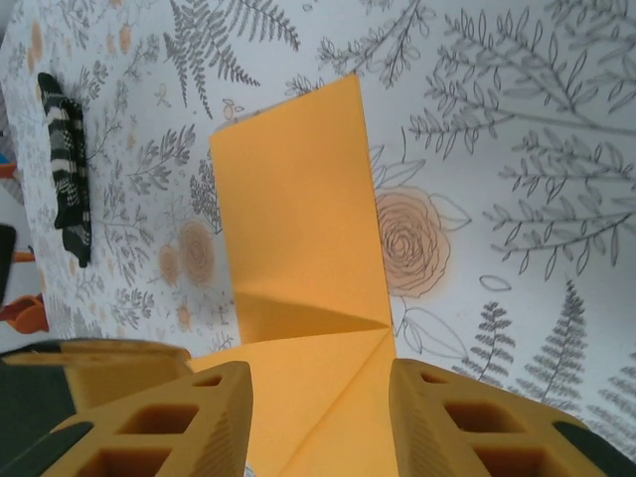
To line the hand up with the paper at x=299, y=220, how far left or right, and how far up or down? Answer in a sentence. Relative to where the gripper currently aims, the paper at x=299, y=220 lies 0.9 centimeters left and 0.1 centimeters up.
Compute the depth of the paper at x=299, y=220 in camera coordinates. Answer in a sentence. From where the picture was taken, the paper at x=299, y=220 is about 17.6 centimeters away.
